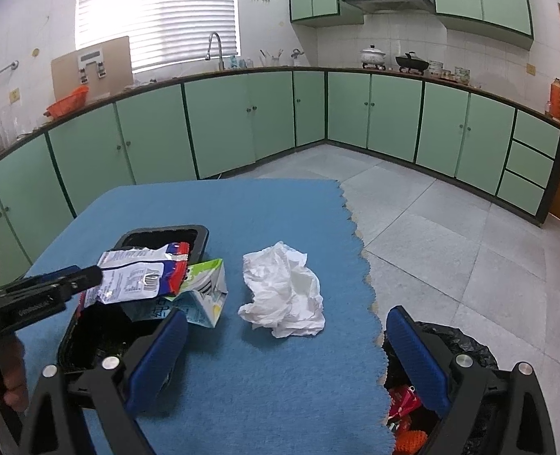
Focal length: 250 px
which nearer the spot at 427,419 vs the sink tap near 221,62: the spot at 427,419
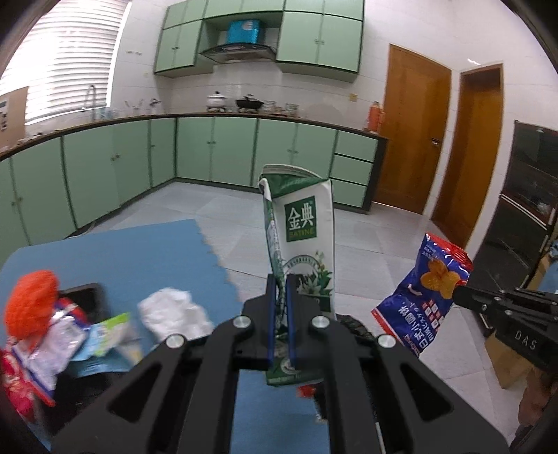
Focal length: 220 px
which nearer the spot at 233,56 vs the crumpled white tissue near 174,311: the crumpled white tissue near 174,311
